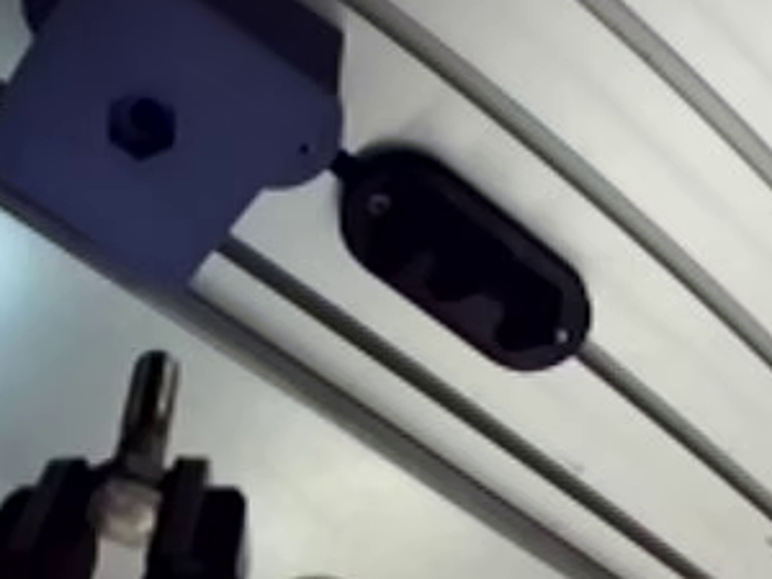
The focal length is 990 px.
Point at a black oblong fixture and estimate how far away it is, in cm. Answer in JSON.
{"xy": [433, 238], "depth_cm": 31.4}
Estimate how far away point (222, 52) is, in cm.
24.1
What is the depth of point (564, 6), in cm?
29.2
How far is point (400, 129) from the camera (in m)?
0.321
